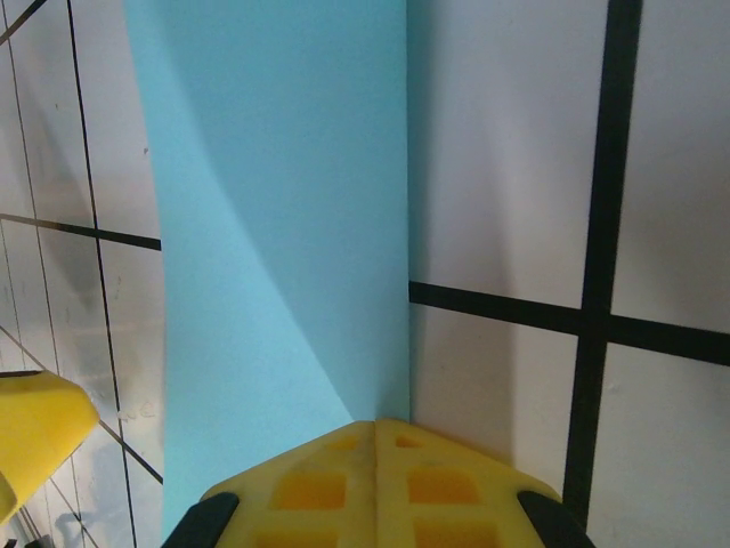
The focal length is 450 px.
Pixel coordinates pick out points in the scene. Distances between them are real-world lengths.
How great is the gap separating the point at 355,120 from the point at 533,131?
35mm

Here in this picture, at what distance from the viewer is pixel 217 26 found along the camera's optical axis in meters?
0.110

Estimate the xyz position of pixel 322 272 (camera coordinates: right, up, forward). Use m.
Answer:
(-0.009, 0.001, 0.098)

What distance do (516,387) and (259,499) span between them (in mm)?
43

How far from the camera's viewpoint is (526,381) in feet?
0.235

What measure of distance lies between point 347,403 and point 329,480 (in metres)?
0.029

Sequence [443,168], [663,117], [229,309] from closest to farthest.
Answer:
[663,117] < [443,168] < [229,309]

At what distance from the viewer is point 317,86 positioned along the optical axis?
0.297ft

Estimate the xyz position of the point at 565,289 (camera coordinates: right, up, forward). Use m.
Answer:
(0.029, -0.002, 0.065)

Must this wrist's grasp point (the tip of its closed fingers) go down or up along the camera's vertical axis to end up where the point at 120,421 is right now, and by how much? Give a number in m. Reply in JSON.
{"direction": "down", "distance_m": 0.033}

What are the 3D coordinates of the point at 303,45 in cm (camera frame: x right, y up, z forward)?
(-1.2, 4.8, 9.1)

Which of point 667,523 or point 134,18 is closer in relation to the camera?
point 667,523

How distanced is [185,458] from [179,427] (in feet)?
0.038

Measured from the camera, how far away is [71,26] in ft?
0.586

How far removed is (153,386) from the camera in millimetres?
177

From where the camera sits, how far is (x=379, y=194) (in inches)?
3.33

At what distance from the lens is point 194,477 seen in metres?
0.161

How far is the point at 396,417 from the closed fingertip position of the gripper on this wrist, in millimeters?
8

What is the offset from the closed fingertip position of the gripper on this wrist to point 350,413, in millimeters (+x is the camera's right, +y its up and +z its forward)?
(-5, 5, 6)

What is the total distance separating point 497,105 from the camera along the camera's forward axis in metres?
0.068

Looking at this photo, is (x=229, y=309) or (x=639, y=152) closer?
(x=639, y=152)

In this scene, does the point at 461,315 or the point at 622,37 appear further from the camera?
the point at 461,315

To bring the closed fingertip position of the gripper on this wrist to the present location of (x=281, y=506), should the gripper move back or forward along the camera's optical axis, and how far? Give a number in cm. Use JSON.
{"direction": "back", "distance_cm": 2.9}

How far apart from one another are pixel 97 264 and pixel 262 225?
0.129 metres

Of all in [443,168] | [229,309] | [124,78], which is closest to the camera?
[443,168]

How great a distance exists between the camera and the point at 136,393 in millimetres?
190
